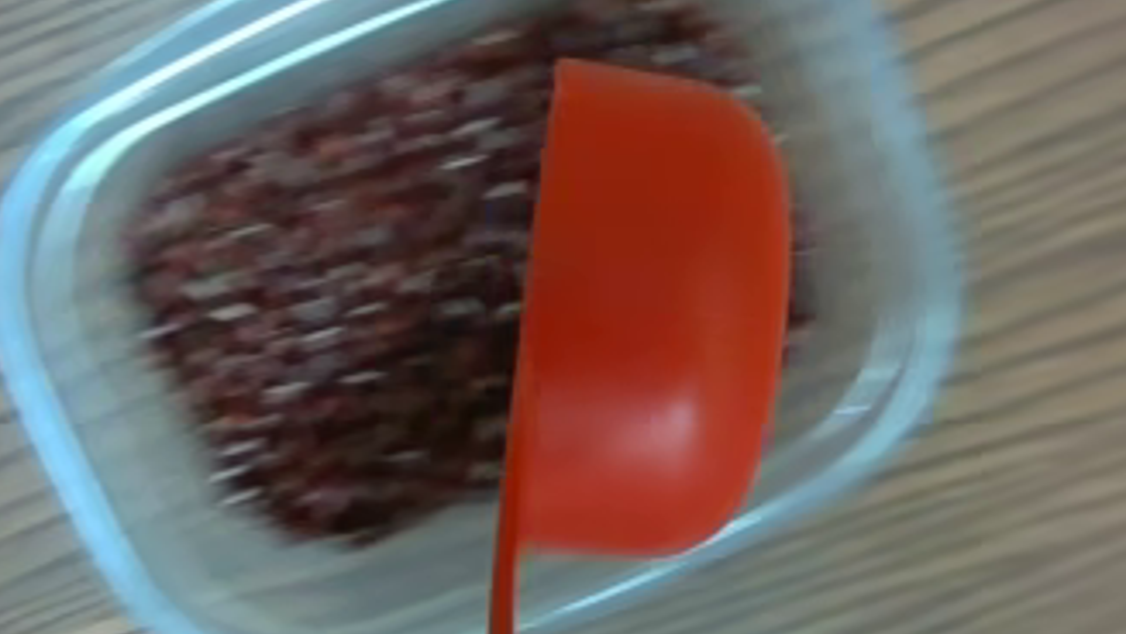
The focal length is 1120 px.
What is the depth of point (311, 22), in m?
0.183
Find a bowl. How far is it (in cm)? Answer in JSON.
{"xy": [301, 611], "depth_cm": 21.2}
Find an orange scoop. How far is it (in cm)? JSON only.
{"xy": [652, 342], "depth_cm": 11.8}
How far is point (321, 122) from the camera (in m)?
0.221
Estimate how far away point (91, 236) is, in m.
0.196
